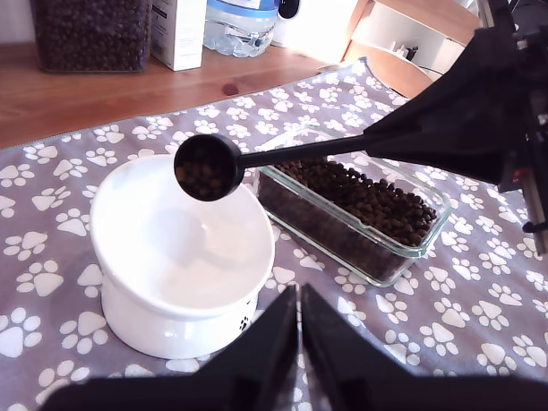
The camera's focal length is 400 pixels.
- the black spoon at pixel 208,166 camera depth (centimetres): 27.0
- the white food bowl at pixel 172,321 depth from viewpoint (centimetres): 26.0
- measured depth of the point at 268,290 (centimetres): 34.5
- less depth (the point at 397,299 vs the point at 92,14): point at 397,299
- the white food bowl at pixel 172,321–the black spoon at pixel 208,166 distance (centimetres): 10.3
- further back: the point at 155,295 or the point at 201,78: point at 201,78
